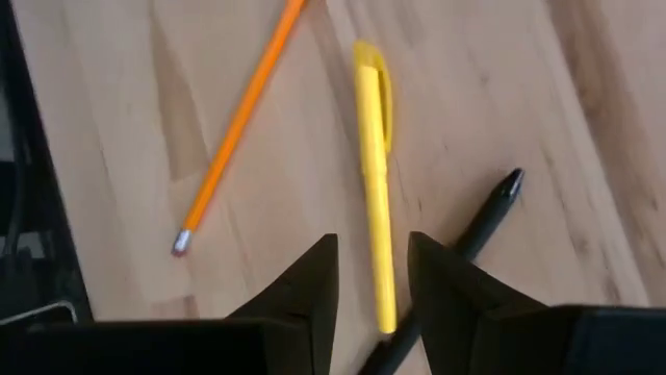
Operator: From the tips of the fingers, how far is it to the yellow pen at (375, 228) in centimetres? Roughly is fine.
Robot: 5 centimeters.
